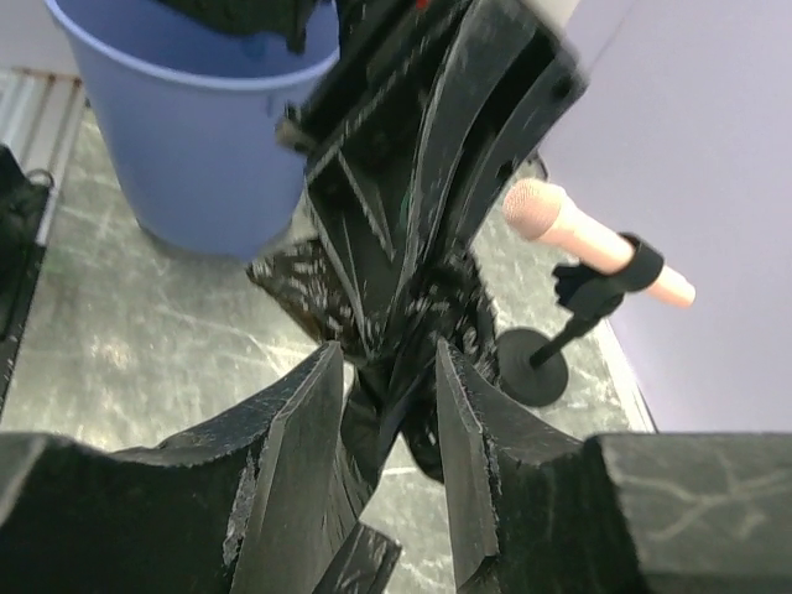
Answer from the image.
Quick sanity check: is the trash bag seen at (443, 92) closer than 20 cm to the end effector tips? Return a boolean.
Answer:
true
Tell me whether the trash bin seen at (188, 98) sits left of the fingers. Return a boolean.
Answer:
true
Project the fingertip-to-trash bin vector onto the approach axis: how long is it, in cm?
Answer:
26.6
